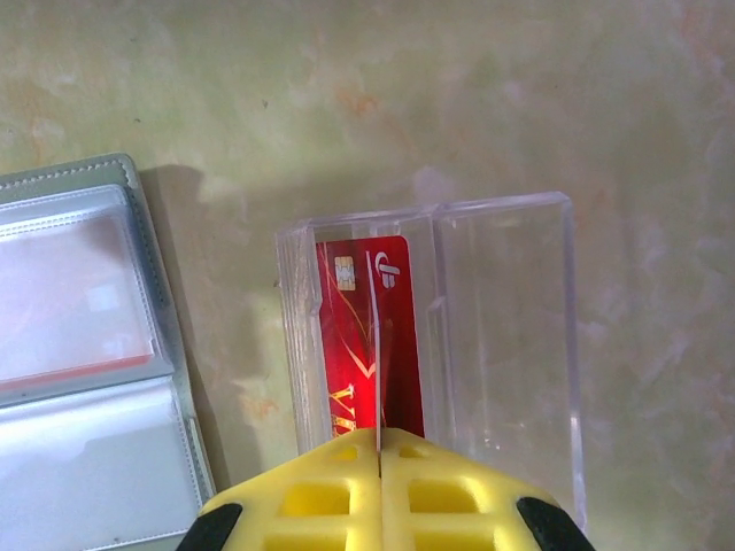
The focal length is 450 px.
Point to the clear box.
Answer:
(505,344)

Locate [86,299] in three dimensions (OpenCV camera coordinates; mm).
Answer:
(-101, 8, 158)

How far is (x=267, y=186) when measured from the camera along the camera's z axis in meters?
0.17

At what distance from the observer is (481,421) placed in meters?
0.18

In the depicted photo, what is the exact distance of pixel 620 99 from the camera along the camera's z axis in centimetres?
16.8

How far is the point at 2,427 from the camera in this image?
0.17 metres

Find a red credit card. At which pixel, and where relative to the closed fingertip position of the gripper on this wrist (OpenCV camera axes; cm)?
[351, 344], offset (-0.8, -1.5, 4.8)

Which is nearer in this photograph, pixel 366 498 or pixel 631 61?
pixel 366 498

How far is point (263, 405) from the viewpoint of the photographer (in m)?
0.18

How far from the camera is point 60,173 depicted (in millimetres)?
160

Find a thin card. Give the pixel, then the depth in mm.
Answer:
(377, 334), 133 mm

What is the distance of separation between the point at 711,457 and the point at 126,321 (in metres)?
0.24

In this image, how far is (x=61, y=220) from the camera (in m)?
0.15

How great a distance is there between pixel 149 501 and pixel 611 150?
0.22 m

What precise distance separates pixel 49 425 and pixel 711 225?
26.5 centimetres

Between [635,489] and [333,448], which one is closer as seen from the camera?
[333,448]

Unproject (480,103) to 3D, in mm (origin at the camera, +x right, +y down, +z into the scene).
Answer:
(41, -65, 167)

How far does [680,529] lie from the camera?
7.30 inches

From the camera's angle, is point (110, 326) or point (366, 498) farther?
point (110, 326)

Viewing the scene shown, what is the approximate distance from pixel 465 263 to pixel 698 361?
104 mm
